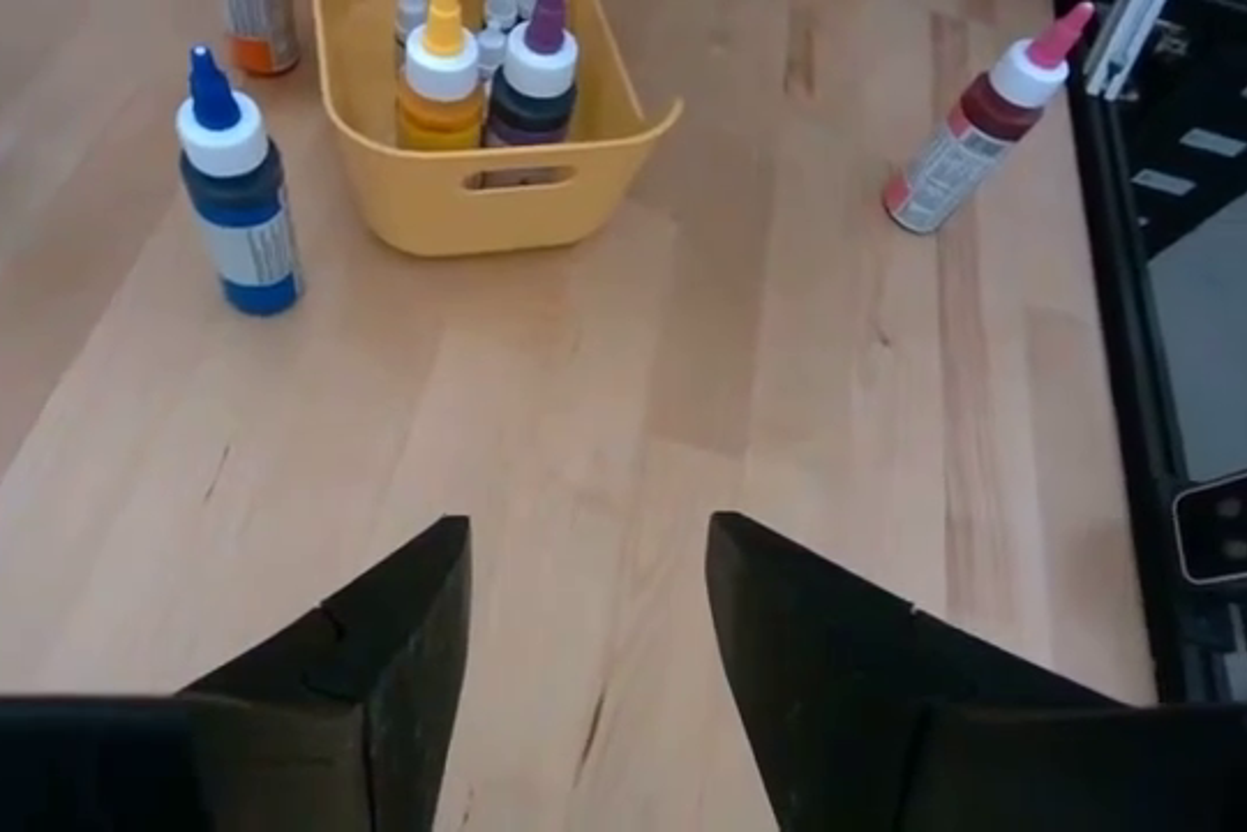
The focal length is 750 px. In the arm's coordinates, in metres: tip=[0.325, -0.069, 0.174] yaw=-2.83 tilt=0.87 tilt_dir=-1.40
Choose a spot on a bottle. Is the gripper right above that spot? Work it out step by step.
Bottle: pixel (1010, 93)
Where the gripper would land: (474, 724)
Gap right in the picture ≈ 0.220 m
Gap up in the picture ≈ 0.254 m
Picture right, in the arm's axes = (cos(yaw), sin(yaw)) = (cos(-2.83), sin(-2.83)) = (-0.952, -0.307)
Picture up, in the arm's axes = (-sin(yaw), cos(yaw)) = (0.307, -0.952)
Move = gap right * picture right + gap up * picture up = 0.220 * (-0.952, -0.307) + 0.254 * (0.307, -0.952) = (-0.131, -0.309) m
Target = tip + move = (0.325, -0.069) + (-0.131, -0.309) = (0.194, -0.378) m
Length of the move = sqrt((-0.131)^2 + (-0.309)^2) = 0.336 m
Lined up (within 0.02 m)? 0.336 >= 0.02, so no
